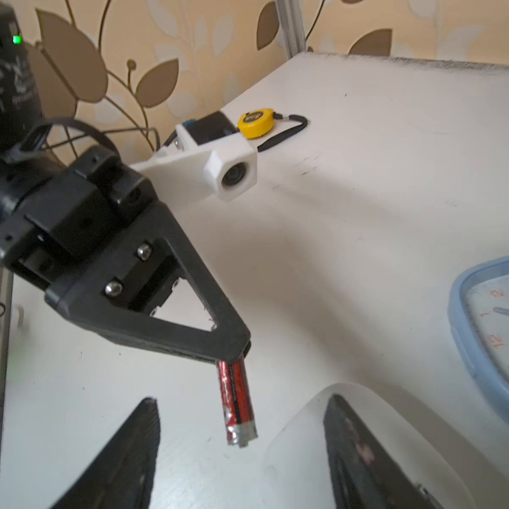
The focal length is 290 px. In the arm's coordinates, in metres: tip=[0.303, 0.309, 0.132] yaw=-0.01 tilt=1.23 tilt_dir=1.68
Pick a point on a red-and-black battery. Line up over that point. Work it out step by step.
Red-and-black battery: at (236, 401)
Where the gripper would land: (290, 462)
Gap right in the image ≈ -0.012 m
Gap up in the image ≈ 0.014 m
Image right, in the arm's axes = (cos(yaw), sin(yaw)) = (cos(-0.01), sin(-0.01)) = (1.000, -0.010)
Image up, in the arm's axes = (-sin(yaw), cos(yaw)) = (0.010, 1.000)
Move = gap right · image right + gap up · image up = -0.012 · (1.000, -0.010) + 0.014 · (0.010, 1.000) = (-0.012, 0.014) m
New position = tip + move = (0.303, 0.309) + (-0.012, 0.014) = (0.291, 0.323) m
Length of the move = √((-0.012)² + 0.014²) = 0.018 m
Lined up to begin with (within 0.02 m)? 0.018 < 0.02, so yes
